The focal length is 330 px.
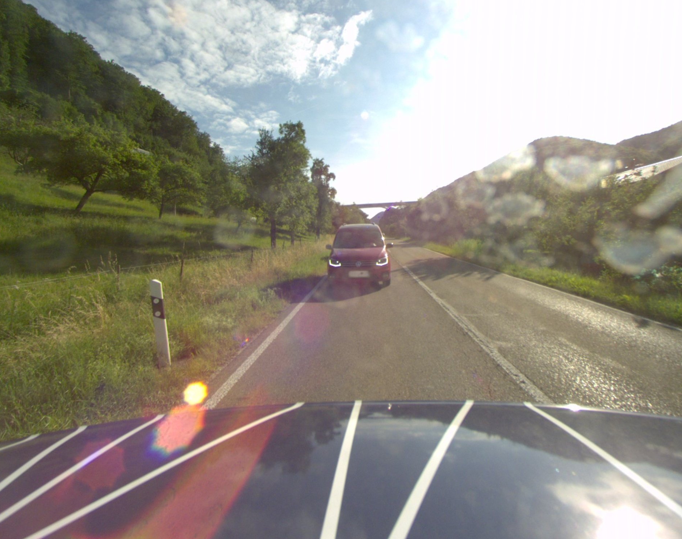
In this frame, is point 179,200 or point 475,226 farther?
point 179,200

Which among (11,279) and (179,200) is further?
(179,200)

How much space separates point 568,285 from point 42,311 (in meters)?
11.8

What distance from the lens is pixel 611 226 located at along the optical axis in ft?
28.9

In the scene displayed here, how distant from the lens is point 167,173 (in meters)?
24.3

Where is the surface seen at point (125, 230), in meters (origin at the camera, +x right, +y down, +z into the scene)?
(-11.65, -2.15, 18.51)

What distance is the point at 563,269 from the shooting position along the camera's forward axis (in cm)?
2130

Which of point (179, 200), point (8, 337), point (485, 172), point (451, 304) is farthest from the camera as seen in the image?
point (179, 200)

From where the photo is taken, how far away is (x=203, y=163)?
38.8 metres

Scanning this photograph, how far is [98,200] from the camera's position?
111 ft

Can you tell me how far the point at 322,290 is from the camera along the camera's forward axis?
9.62 metres

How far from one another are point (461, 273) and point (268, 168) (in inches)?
506

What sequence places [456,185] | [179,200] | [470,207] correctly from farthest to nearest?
[456,185] → [179,200] → [470,207]

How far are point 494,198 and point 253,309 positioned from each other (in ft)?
54.2

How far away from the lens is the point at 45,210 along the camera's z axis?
67.1ft

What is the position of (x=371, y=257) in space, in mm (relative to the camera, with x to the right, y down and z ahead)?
(895, -361, 9211)

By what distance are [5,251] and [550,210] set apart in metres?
24.3

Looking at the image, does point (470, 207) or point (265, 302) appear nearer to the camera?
point (265, 302)

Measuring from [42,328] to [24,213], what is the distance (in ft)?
58.2

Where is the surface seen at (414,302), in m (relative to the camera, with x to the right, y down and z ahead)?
(1.73, 0.74, 7.62)

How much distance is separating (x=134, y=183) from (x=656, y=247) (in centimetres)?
2830

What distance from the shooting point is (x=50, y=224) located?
57.7 ft

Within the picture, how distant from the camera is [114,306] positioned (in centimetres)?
747
